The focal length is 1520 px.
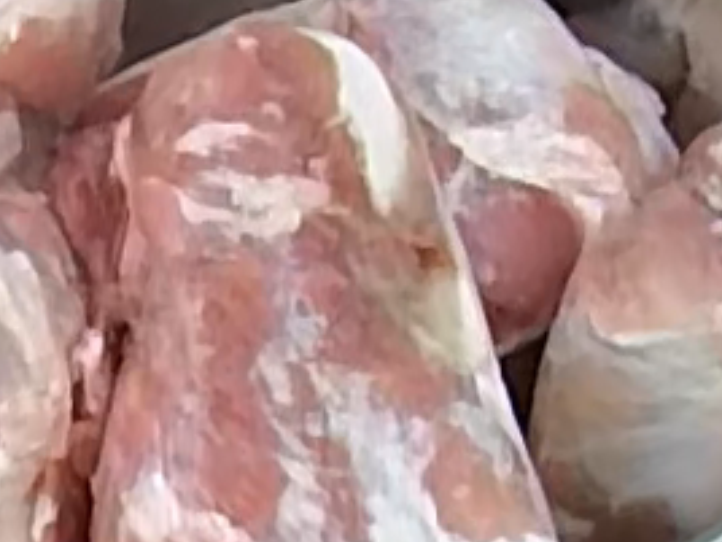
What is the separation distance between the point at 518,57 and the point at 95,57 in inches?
10.47

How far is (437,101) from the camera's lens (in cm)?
90.9

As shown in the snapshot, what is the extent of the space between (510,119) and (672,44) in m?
0.318

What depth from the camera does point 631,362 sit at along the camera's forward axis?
0.825 metres

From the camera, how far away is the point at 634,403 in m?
0.841

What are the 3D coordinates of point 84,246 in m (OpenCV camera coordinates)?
(-0.135, -0.012, 0.745)

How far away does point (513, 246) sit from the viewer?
35.58 inches

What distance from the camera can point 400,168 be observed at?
682 millimetres

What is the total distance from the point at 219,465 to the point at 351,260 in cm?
10.7

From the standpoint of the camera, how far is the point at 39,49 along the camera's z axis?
0.753m

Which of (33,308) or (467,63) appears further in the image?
(467,63)

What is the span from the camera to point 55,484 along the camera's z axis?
67.5 cm

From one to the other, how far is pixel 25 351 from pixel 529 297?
36.0cm

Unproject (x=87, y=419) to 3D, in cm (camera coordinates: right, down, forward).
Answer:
(-12.0, 6.5, 66.7)

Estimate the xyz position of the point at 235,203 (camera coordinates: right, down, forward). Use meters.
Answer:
(-0.053, -0.028, 0.643)

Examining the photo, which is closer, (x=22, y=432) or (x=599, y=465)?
(x=22, y=432)

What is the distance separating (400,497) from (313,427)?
45 mm

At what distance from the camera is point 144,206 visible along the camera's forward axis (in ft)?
2.162

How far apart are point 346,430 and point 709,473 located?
0.319 meters

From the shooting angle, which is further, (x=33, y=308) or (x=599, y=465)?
(x=599, y=465)

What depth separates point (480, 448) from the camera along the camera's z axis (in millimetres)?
645

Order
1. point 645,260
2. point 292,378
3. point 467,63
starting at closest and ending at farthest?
point 292,378
point 645,260
point 467,63

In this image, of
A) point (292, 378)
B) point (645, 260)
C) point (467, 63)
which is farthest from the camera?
point (467, 63)
